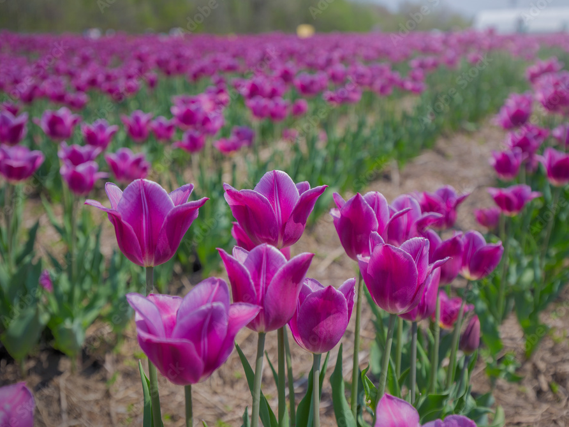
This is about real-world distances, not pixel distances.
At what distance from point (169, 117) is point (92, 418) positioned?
3.90 meters

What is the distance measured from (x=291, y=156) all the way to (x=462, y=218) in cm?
166

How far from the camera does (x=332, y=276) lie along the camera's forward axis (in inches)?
115

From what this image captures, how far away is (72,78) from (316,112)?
3.04 metres

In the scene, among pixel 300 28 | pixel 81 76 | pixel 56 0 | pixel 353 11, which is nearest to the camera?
pixel 81 76

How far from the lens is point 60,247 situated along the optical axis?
3184mm

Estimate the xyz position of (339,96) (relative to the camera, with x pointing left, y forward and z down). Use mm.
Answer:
(-506, 4232, -1090)

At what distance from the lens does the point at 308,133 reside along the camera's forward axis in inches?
171

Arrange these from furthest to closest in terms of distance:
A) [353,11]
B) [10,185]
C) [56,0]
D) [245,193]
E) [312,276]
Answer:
[353,11] > [56,0] > [312,276] > [10,185] > [245,193]

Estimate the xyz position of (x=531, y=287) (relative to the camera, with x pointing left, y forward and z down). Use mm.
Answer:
(-1348, 2496, 404)

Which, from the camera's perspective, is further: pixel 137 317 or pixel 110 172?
pixel 110 172

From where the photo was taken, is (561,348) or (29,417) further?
(561,348)

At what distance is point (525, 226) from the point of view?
8.53 ft

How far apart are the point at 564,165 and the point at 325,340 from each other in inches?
73.3

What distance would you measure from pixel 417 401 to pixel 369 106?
7.10 m

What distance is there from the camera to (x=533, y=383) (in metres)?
2.13

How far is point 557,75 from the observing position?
457cm

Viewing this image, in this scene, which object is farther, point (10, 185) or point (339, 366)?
point (10, 185)

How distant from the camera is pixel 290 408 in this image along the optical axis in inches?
45.5

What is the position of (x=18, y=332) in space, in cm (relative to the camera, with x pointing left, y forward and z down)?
(105, 178, 47)

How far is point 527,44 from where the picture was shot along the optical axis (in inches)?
513

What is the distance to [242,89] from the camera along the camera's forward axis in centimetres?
389

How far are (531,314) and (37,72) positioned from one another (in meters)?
5.30
